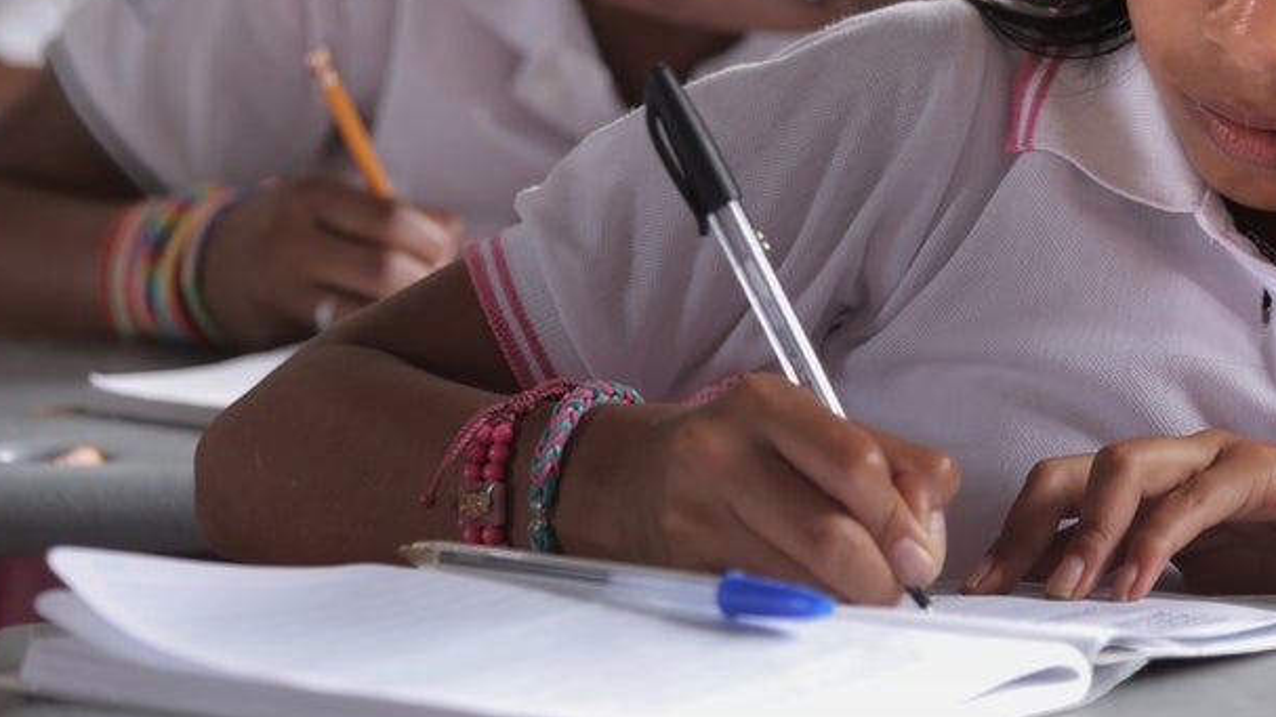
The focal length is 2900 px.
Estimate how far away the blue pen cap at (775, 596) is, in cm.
82.7
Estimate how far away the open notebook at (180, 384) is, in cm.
142.5
